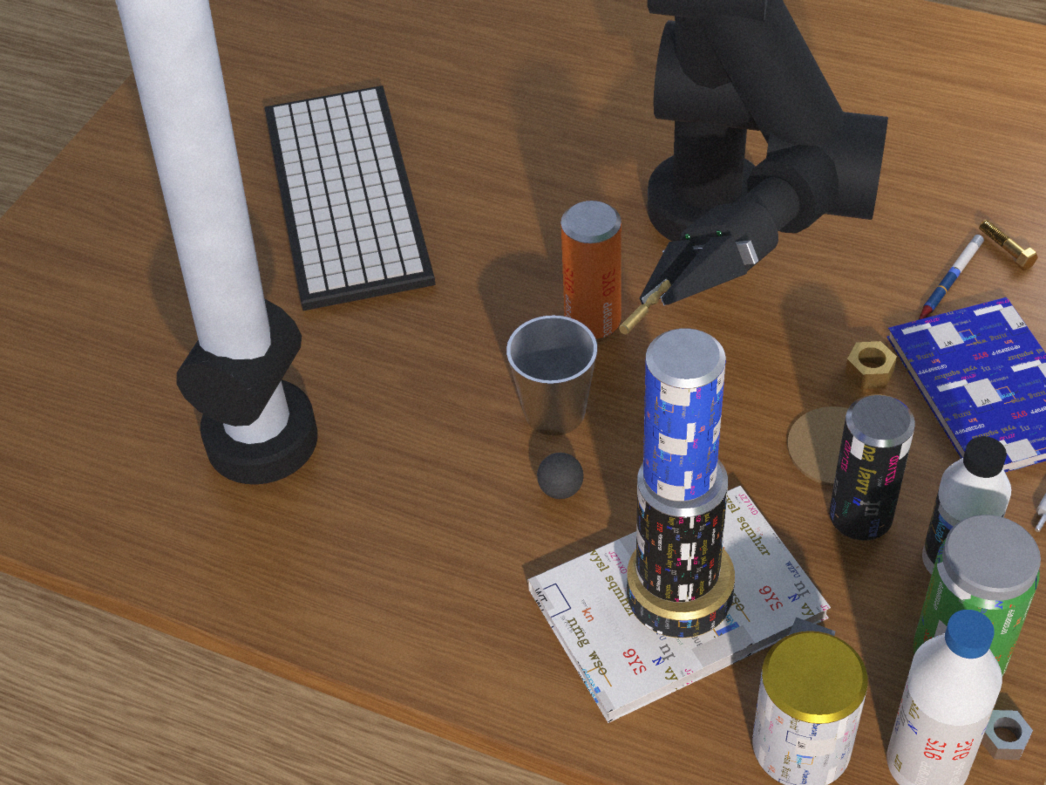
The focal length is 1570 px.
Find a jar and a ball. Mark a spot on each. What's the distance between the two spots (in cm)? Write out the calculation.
Jar: pixel (982, 581), depth ≈ 110.9 cm
Ball: pixel (560, 475), depth ≈ 132.3 cm
Difference across the image ≈ 30.0 cm
Depth difference = 132.3 - 110.9 = 21.4 cm
Straight-line distance = sqrt(difference across the image^2 + depth difference^2) = sqrt(30.0^2 + 21.4^2) = 36.9 cm
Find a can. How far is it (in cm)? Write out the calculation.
Pixel: (682, 413)
Edge pixels: (644, 413), (720, 415)
Apparent span = sqrt((720 - 644)^2 + (415 - 413)^2) = 76 px
Actual span ≈ 5.1 cm
Depth = focal length * actual span / apparent span = 1570 * 5.1 / 76 = 105.4 cm
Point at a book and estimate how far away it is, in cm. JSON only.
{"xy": [650, 658], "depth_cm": 122.8}
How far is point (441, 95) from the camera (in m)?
1.71
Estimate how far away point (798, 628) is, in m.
1.22
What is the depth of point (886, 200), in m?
1.57
